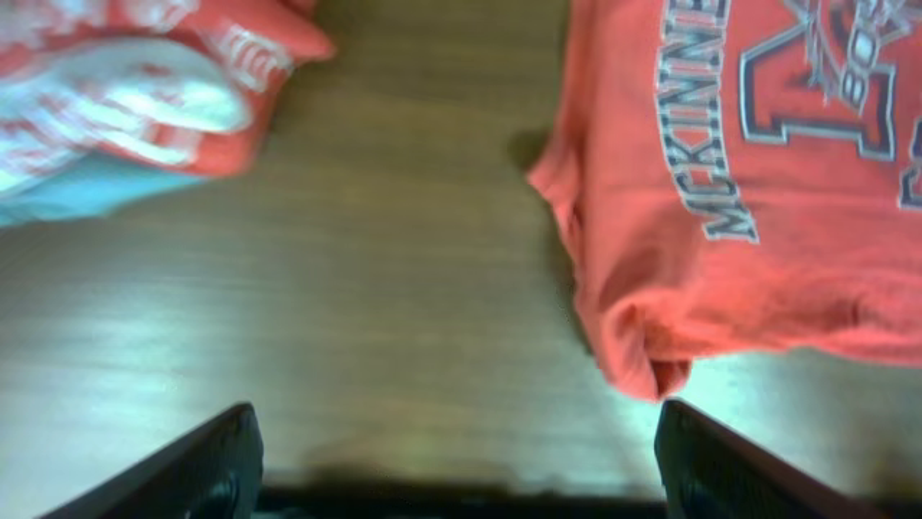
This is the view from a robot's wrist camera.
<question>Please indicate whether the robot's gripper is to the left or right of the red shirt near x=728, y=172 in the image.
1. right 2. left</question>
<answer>2. left</answer>
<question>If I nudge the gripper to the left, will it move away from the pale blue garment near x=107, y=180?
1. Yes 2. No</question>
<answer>2. No</answer>
